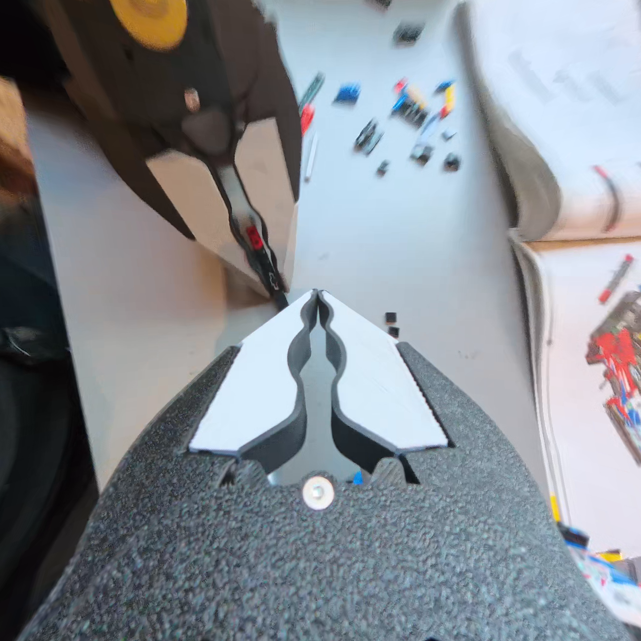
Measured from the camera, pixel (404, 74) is 9 inches away.
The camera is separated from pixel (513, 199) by 9 inches.
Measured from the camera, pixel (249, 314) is 8 inches away.
